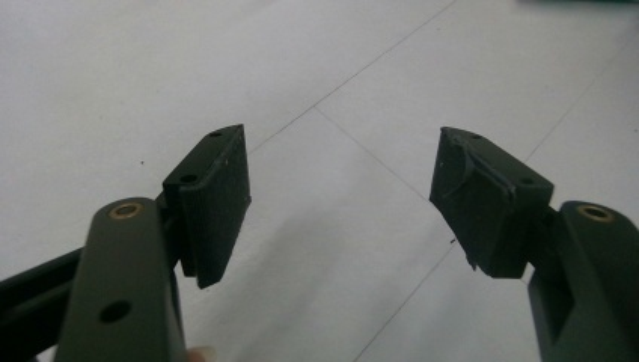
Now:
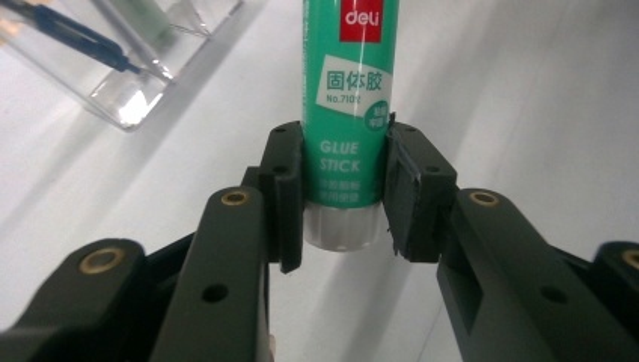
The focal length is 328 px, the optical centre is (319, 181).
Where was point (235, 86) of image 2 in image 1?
out of view
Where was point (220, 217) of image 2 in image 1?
on the gripper
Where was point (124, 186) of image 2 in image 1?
out of view
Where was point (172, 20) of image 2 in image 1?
out of view
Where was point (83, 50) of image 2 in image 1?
out of view
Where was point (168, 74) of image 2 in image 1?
out of view
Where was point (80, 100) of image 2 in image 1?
out of view
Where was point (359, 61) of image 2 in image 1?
out of view
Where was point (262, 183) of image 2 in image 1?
on the gripper
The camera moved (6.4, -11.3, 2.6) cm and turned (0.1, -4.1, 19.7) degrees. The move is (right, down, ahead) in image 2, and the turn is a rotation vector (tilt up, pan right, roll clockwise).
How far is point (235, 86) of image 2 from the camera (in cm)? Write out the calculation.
In image 1: out of view, so can't triangulate
Estimated depth ≈ 20.0 cm
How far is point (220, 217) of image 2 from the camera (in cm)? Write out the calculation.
In image 1: it moves with the camera, so can't triangulate
Estimated depth ≈ 6.7 cm
